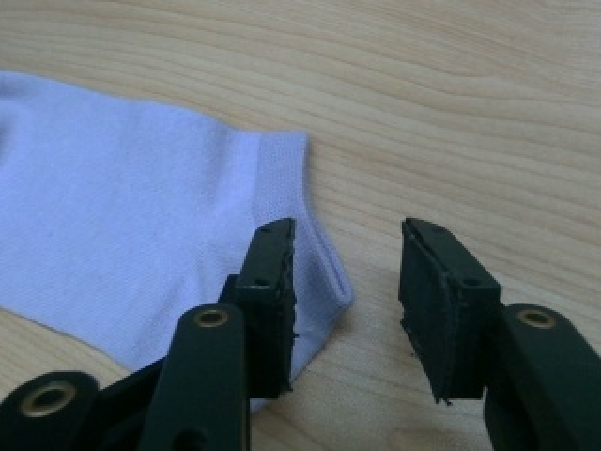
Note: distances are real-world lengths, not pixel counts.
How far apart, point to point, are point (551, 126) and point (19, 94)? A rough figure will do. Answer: I'd say 20 cm.
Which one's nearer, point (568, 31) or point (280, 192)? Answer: Point (280, 192), I think.
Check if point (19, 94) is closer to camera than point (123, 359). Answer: No
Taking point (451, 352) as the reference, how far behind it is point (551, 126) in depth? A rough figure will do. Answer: Point (551, 126) is 7 cm farther back.
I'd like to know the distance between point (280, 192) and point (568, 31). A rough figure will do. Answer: 13 cm or so.
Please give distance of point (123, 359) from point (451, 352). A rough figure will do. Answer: Just about 9 cm.
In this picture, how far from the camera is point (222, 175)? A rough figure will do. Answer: Depth: 14 cm.
